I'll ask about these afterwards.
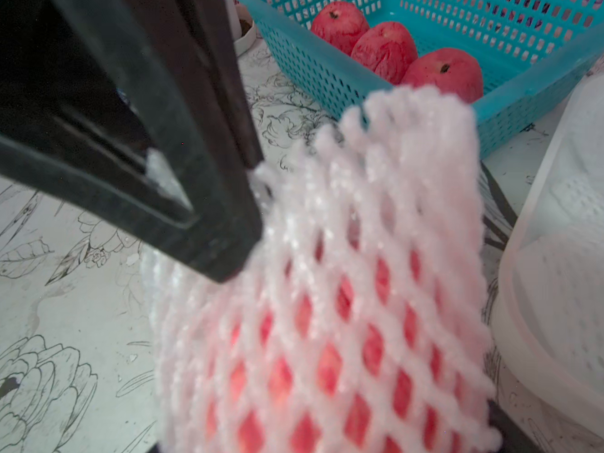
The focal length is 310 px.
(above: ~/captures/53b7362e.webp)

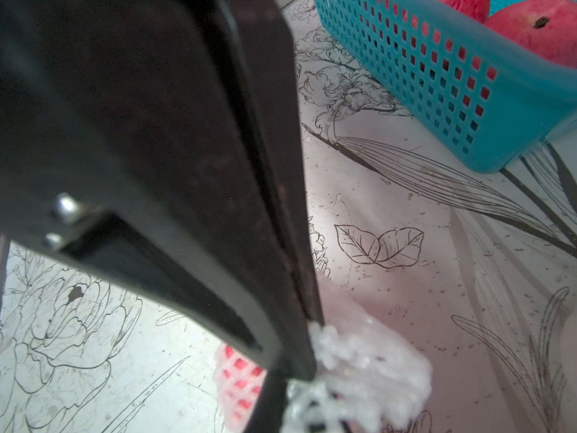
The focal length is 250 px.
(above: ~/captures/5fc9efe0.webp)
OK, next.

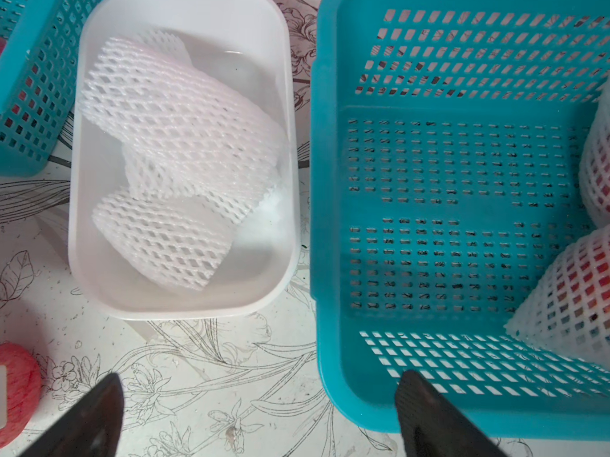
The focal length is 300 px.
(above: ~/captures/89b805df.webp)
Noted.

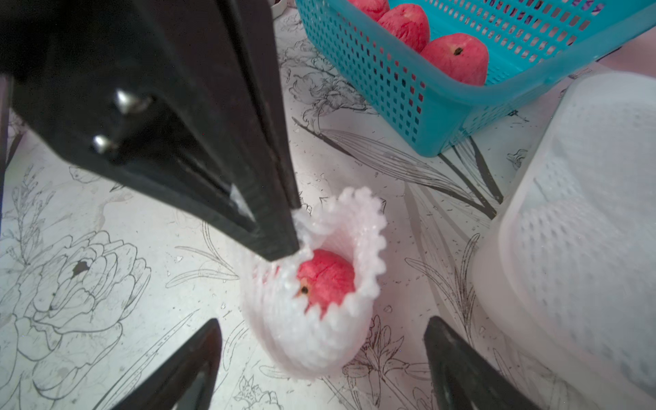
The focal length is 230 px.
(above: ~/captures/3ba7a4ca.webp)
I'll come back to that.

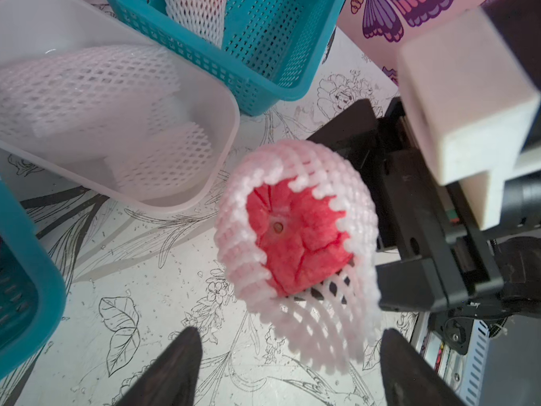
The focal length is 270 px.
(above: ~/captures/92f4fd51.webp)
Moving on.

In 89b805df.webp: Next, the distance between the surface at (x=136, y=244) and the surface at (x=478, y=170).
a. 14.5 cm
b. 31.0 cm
b
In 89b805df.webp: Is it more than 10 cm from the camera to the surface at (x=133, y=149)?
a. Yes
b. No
a
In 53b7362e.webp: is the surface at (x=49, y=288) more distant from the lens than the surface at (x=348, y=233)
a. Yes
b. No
a
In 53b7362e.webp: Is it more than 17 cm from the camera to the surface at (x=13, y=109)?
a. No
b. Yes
a
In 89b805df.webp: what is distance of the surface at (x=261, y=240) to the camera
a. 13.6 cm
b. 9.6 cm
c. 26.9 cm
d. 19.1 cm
c
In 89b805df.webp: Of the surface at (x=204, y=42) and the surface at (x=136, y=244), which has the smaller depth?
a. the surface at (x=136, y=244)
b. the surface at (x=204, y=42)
a
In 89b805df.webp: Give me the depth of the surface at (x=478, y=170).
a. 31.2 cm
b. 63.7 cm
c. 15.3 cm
a
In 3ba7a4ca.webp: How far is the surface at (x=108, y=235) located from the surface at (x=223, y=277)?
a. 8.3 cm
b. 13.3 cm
b
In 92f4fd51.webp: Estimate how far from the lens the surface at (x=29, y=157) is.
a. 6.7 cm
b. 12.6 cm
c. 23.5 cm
c
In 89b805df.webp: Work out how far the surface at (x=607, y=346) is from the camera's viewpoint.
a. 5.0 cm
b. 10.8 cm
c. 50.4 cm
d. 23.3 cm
d
